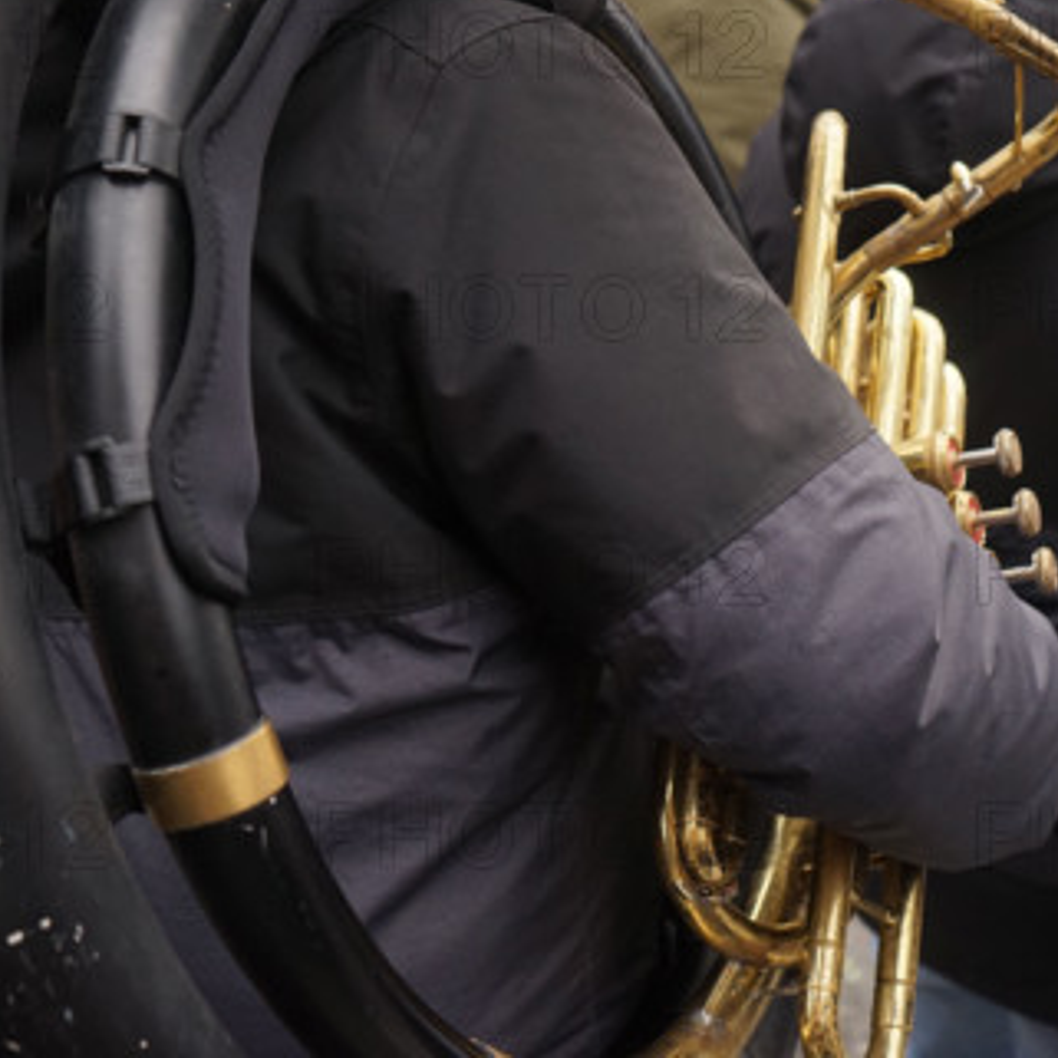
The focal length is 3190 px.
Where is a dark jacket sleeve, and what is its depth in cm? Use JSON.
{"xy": [697, 469], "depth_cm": 137.9}
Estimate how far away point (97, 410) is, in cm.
125.9
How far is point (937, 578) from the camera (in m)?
1.451
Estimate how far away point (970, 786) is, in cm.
148.5
